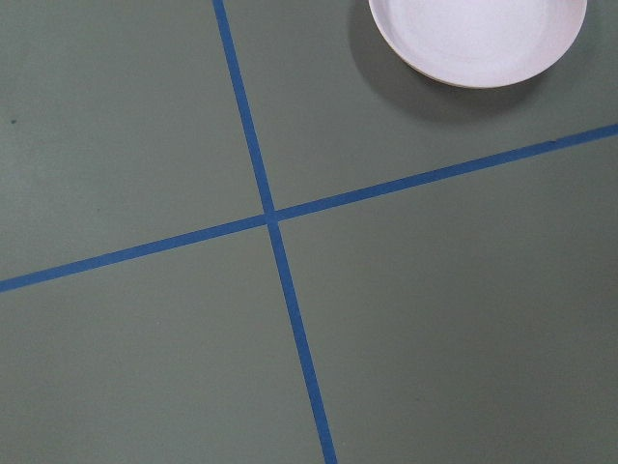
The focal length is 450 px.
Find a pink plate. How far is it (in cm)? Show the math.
Position in the image: (479, 43)
Opposite edges: (389, 43), (572, 43)
Apparent span = 572 - 389 = 183 px
Physical span ≈ 16.0 cm
Depth = focal length * physical span / apparent span = 450 * 16.0 / 183 = 39.3 cm
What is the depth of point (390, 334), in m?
0.388
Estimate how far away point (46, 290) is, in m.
0.400
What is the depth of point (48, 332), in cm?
39.5
